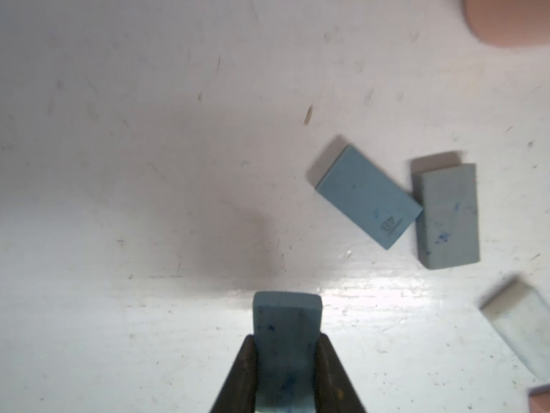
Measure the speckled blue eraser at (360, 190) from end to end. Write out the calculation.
Real size ~ 4.4 cm
Opposite edges: (331, 165), (405, 229)
Size in the image = sqrt((405 - 331)**2 + (229 - 165)**2) = 98 px
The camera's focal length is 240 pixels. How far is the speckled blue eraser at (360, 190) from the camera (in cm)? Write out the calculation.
Depth = focal length * real size / size in the image = 240 * 4.4 / 98 = 10.8 cm
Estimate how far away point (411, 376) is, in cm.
13.4
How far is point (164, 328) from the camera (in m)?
0.132
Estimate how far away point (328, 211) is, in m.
0.119
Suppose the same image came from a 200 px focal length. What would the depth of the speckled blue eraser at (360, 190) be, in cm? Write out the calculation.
Depth = focal length * real size / size in the image = 200 * 4.4 / 98 = 9.0 cm
